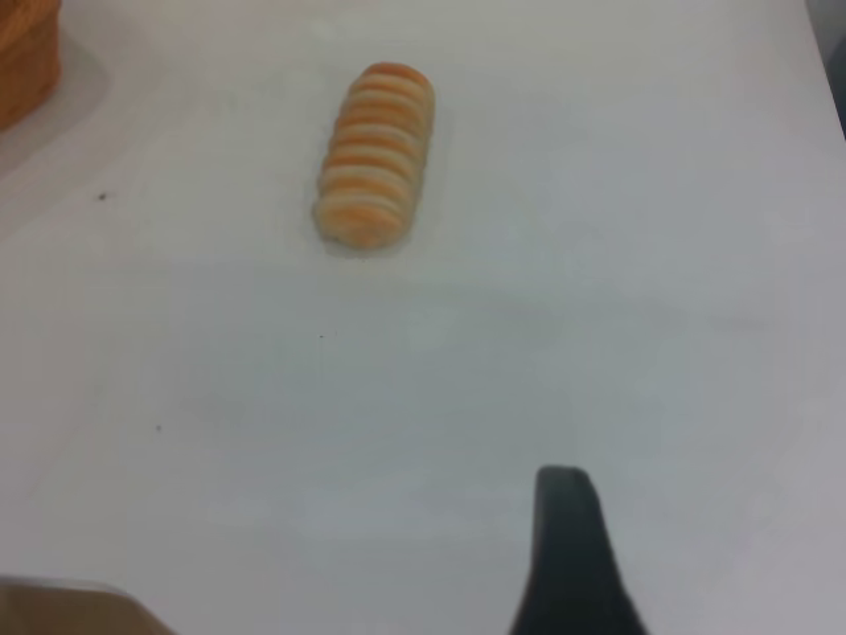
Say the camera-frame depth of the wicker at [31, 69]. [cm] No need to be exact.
51 cm
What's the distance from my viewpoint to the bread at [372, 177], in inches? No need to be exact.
19 in
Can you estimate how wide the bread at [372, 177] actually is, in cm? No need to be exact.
6 cm
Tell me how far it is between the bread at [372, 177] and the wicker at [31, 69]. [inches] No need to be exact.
9 in
